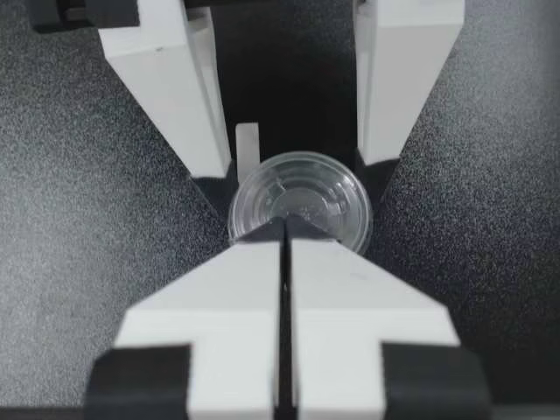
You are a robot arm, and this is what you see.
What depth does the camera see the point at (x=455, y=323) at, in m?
0.197 m
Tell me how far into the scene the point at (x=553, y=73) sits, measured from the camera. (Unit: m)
0.219 m
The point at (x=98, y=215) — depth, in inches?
8.3 in
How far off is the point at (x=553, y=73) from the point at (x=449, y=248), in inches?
3.3 in
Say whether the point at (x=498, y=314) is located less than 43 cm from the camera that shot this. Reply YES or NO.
YES
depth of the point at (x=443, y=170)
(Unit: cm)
21.1 cm
